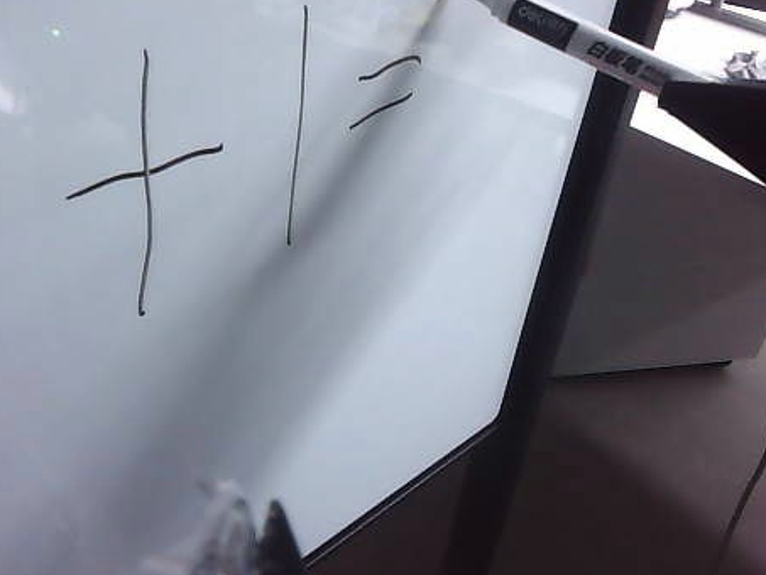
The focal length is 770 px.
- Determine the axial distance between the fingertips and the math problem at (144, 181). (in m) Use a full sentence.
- In the gripper's forward direction, the gap from the tips to the math problem at (144, 181) measures 0.186 metres.
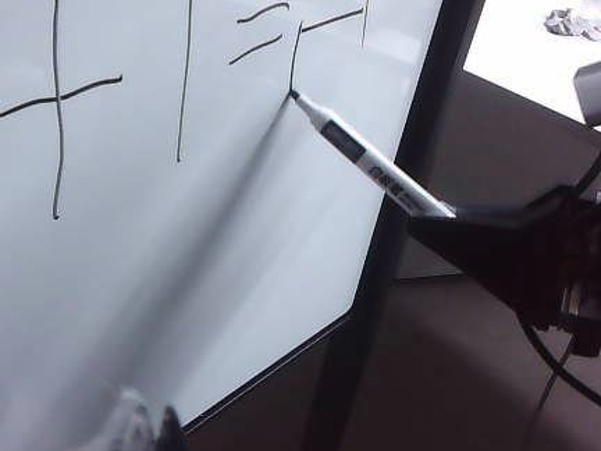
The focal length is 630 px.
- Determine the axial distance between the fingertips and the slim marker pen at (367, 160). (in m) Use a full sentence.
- In the gripper's forward direction, the gap from the tips to the slim marker pen at (367, 160) measures 0.271 metres.
